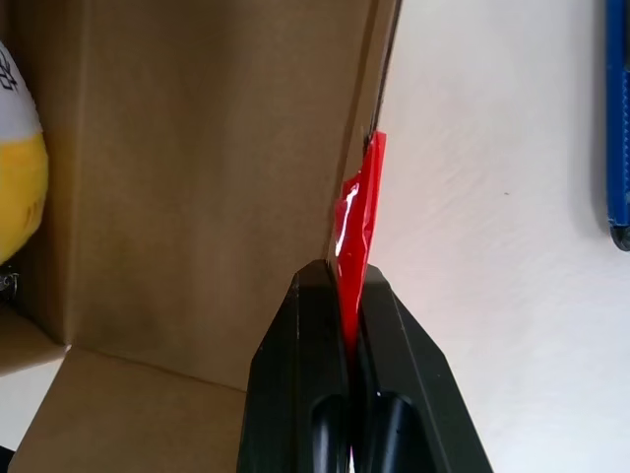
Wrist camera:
> Say the depth of the blue cutter at pixel <618, 118>. Give it in mm. Roughly is fine. Digits only.
147
> Which is nearest the camera out of point <95, 337> and point <326, 347>?
point <326, 347>
> please estimate depth for point <565, 107>
Give it in mm. Roughly is fine. Digits only.
155
> Which has the lower depth value, point <283, 68> or point <275, 364>?
point <275, 364>
> does point <100, 244> exceed 400 mm in distance from the camera
no
